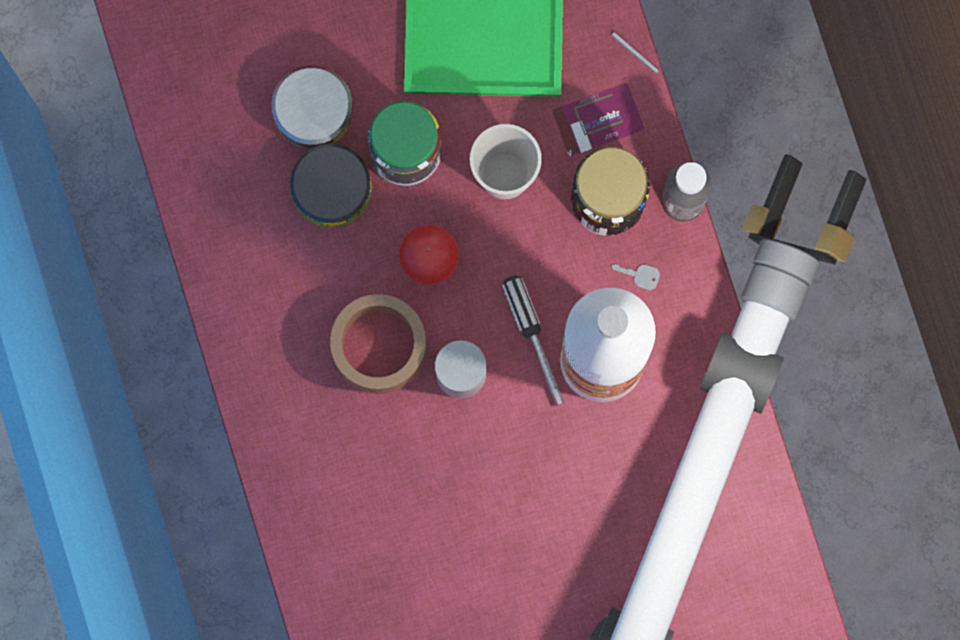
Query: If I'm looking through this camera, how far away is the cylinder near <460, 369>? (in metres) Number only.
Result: 3.51
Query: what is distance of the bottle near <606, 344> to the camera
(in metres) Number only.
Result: 3.30
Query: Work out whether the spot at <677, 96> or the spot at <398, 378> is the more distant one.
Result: spot at <677, 96>
